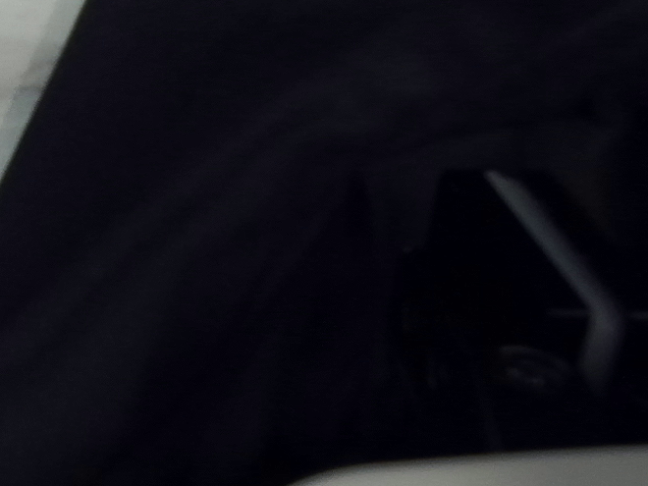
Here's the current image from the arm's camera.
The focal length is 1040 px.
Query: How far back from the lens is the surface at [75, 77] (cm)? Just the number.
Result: 15.6
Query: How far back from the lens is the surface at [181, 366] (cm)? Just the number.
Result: 18.9
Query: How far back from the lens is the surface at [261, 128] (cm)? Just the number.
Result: 17.4
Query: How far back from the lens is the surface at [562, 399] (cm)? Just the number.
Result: 11.5
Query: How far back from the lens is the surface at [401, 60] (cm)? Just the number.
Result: 18.1
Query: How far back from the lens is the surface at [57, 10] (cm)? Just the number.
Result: 15.2
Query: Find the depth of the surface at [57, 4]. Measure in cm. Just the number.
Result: 15.1
